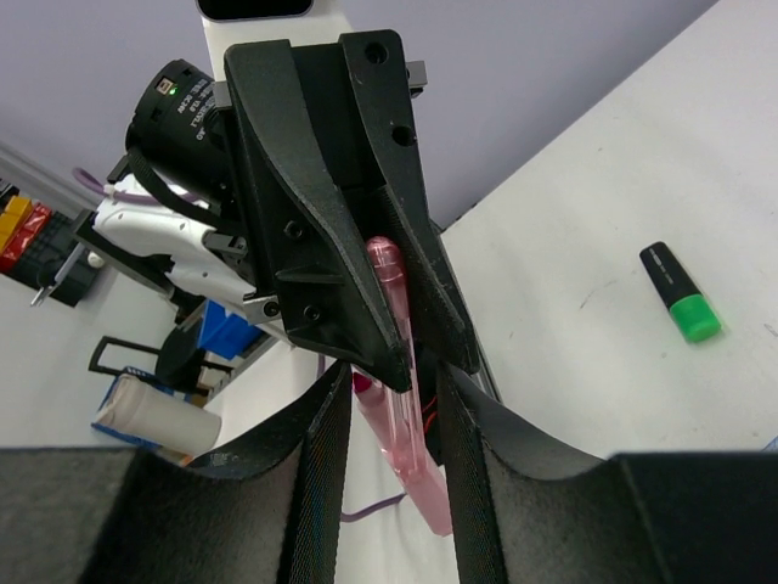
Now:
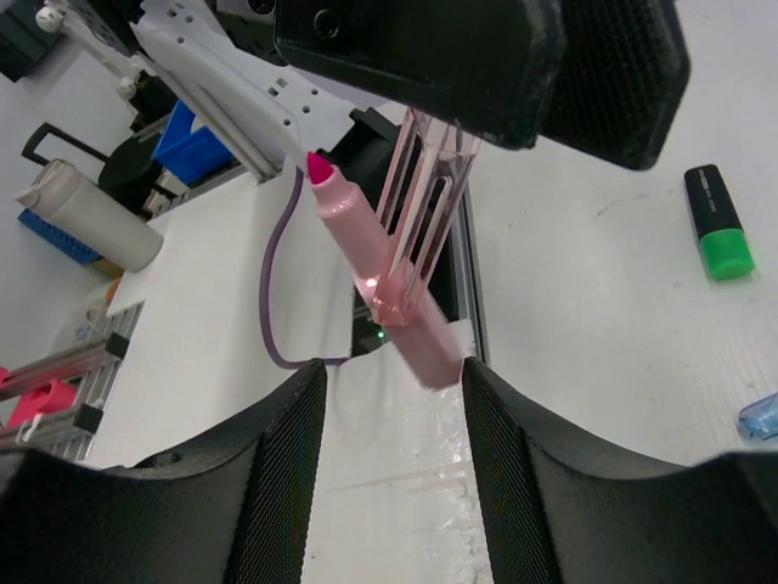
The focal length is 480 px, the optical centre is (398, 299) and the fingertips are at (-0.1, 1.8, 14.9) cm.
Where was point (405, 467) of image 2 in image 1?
out of view
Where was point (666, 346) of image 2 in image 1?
[672, 413]
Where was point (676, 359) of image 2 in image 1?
[684, 424]
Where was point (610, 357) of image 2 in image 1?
[628, 436]
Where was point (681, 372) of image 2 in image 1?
[693, 436]
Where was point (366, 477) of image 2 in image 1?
out of view
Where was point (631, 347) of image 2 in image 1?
[643, 422]
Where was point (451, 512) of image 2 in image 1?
out of view
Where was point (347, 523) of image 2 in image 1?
out of view
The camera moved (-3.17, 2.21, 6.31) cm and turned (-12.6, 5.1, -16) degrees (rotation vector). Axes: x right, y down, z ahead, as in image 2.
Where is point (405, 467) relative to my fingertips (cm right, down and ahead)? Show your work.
In image 1: out of view, so can't triangulate
Depth by eye ≈ 36.9 cm
Right of the camera = (x - centre x) * depth / focal length = (405 - 398) * 36.9 / 480 = 0.5 cm
Down from the camera = (y - centre y) * depth / focal length = (467 - 299) * 36.9 / 480 = 12.9 cm
From the fingertips = (right, down, depth) - fingertips = (0.5, 12.9, 36.9) - (-0.1, 1.8, 14.9) = (0.6, 11.1, 22.0) cm
Is that point where the fingertips would close? no
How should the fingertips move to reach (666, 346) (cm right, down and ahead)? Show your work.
In image 1: (672, 413)
Lens distortion: small
With the camera's turn undone = (672, 413) rotated by (12.6, -5.1, 16) degrees = (585, 363)
Shift in x = 585 - 666 = -81 px
Pixels from centre = 585 - 398 = 187 px
Depth = (focal length * move right - pixels from centre * move ahead) / shift = (480 * (-3.17) - 187 * 6.31) / (-81) = (-1521.6 - 1179.97) / (-81) = -2701.57 / (-81) = 33.4 cm
Right of the camera ≈ 18.9 cm
Down from the camera ≈ 3.3 cm
From the fingertips = (right, down, depth) - fingertips = (18.9, 3.3, 33.4) - (-0.1, 1.8, 14.9) = (19.0, 1.5, 18.5) cm
Is that point where the fingertips would close? no
